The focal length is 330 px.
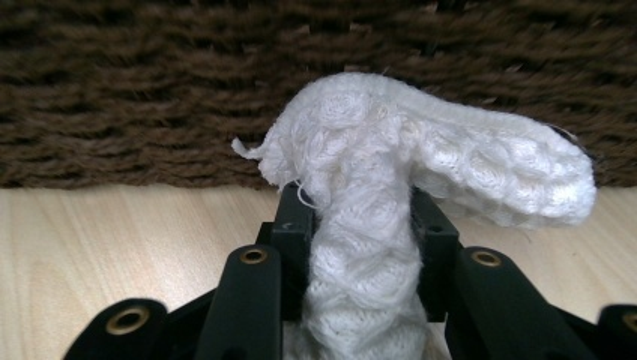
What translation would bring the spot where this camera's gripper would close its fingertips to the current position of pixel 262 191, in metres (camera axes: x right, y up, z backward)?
(-0.034, 0.001, -0.033)

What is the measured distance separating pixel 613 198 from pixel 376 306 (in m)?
0.155

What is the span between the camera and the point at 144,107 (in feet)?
0.313

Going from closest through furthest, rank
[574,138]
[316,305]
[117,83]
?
[316,305] → [117,83] → [574,138]

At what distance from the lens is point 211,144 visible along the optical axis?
113 millimetres

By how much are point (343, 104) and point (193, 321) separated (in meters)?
0.056

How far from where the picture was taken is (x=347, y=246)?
6.6 centimetres

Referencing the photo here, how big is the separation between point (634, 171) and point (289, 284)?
0.155 m

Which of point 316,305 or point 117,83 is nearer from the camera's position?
point 316,305

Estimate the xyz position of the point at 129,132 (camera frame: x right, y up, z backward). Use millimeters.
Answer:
(-61, 15, -105)

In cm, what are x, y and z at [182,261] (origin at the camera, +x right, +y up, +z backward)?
(-5.5, -3.3, -13.2)

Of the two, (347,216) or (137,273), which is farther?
(137,273)

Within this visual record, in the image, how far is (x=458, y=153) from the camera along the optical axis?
0.260 ft

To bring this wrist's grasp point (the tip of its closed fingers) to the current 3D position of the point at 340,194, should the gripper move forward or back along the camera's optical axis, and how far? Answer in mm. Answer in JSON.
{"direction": "back", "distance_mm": 37}

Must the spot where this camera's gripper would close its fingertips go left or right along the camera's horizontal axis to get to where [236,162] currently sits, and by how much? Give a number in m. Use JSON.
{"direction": "left", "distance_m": 0.039}

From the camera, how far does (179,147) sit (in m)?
0.113

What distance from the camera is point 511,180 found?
81 millimetres

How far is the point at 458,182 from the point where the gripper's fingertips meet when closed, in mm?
41

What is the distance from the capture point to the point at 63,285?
0.414 feet

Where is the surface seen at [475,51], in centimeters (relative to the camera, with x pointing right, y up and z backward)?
(4.1, 3.4, -8.5)

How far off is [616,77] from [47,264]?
206mm

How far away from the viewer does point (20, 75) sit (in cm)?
8.3

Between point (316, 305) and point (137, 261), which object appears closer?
point (316, 305)

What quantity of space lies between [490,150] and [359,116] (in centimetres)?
3.5

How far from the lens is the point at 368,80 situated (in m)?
0.075

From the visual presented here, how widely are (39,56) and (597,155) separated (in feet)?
0.596

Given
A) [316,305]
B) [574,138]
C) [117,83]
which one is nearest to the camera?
[316,305]
